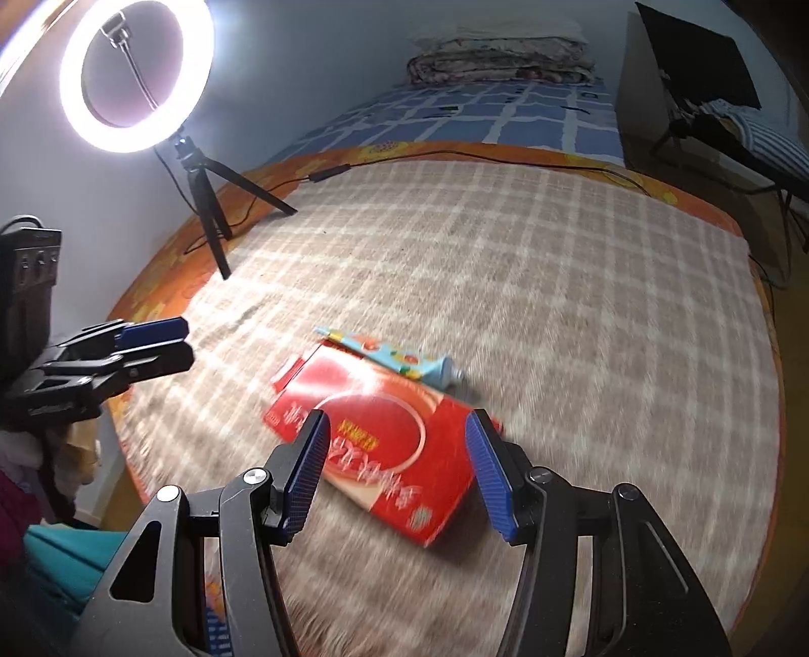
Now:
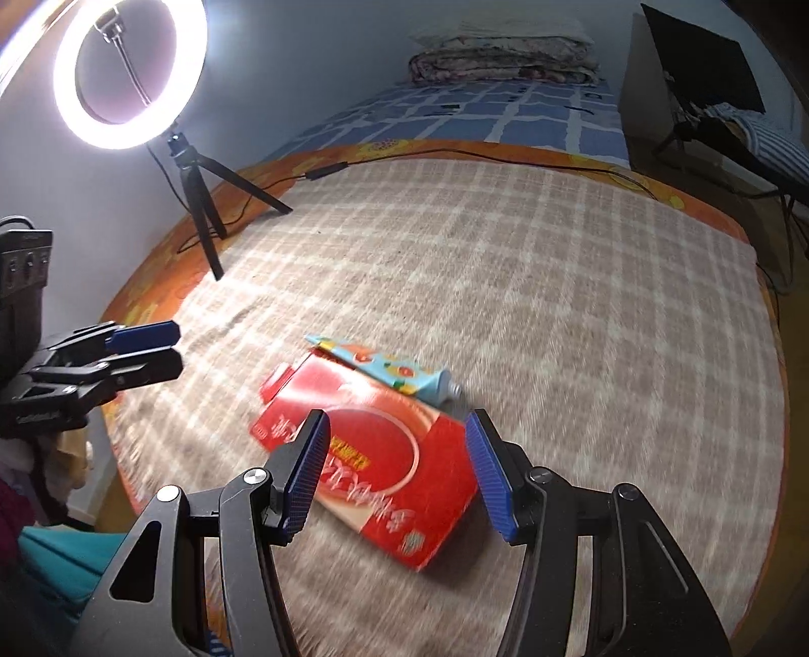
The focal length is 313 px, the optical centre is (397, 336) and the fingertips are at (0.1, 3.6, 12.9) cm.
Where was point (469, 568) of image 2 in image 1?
[475, 544]
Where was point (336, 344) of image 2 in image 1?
[345, 335]
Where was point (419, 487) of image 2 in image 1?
[426, 464]
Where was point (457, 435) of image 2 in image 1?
[460, 417]
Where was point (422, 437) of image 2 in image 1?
[428, 418]
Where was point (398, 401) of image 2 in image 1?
[404, 385]
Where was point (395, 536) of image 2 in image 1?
[403, 512]
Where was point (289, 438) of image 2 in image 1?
[299, 427]
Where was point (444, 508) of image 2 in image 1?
[449, 485]
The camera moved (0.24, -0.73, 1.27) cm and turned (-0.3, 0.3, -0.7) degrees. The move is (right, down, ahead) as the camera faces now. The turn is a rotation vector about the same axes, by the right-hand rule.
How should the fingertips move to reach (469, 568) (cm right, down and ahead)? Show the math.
Same point in image 1: (475, 544)
Lens distortion: too large to triangulate
Depth ≈ 12.4 cm
Right of the camera ≈ 3.7 cm
Down from the camera ≈ 11.9 cm
Offset = (right, down, depth) − fingertips = (3.7, 11.9, 12.4) − (0.1, 3.6, 12.9) = (3.6, 8.3, -0.5) cm
Between the fingers? no
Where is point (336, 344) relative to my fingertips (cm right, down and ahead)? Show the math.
Same point in image 1: (345, 335)
Lens distortion: small
Without the rotation = (345, 335) rotated by (0.3, -0.3, 0.7) degrees = (343, 333)
Shift in y = 333 − 344 = -11 px
Pixels from centre = 333 − 336 = -3 px
Depth = (focal length × move down − pixels from centre × move ahead) / shift = (313 × (-0.73) − (-3) × 1.27) / (-11) = (-228.49 − (-3.81)) / (-11) = -224.68 / (-11) = 20.4 cm
Right of the camera = (x − centre x) × depth / focal length = (336 − 397) × 20.4 / 313 = -4.0 cm
Down from the camera = (y − centre y) × depth / focal length = (344 − 336) × 20.4 / 313 = 0.5 cm
Offset = (right, down, depth) − fingertips = (-4.0, 0.5, 20.4) − (0.1, 3.6, 12.9) = (-4.1, -3.1, 7.5) cm
Between the fingers? no
